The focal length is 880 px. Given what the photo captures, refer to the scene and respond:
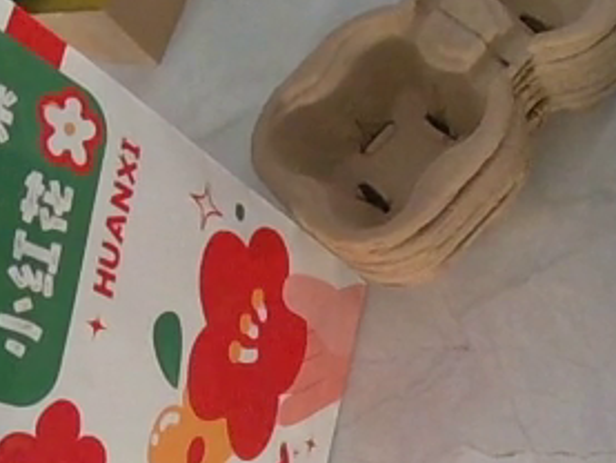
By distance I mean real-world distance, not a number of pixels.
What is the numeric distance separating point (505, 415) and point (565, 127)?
0.479 ft

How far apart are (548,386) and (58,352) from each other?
22.6 centimetres

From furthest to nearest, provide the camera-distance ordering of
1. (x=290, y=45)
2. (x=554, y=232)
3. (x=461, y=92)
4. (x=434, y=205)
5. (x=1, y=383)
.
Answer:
1. (x=290, y=45)
2. (x=554, y=232)
3. (x=461, y=92)
4. (x=434, y=205)
5. (x=1, y=383)

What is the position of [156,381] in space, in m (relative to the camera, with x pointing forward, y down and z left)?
(0.286, 0.049, 0.049)

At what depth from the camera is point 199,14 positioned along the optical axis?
0.57m

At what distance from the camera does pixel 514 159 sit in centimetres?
36.6

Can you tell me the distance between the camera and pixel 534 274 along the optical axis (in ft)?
1.34

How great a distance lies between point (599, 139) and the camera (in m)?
0.42

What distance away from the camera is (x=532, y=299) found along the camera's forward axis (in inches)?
15.84

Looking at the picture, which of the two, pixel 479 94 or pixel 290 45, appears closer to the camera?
pixel 479 94

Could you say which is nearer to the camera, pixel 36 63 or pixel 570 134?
pixel 36 63

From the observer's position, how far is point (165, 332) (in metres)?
0.29

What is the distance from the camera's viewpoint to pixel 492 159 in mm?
355

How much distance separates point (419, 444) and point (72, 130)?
0.22 meters

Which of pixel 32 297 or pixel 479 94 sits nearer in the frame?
pixel 32 297

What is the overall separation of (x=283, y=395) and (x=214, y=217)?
91mm

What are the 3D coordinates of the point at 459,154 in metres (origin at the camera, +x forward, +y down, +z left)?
(0.353, -0.031, -0.061)

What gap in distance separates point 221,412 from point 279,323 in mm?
51

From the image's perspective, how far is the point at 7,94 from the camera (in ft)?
0.79

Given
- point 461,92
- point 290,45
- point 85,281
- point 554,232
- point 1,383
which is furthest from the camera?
point 290,45

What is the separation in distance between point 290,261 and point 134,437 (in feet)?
0.38

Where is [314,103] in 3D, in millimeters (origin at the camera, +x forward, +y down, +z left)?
(404, -58, -4)

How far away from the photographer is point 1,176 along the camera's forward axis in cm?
23.7
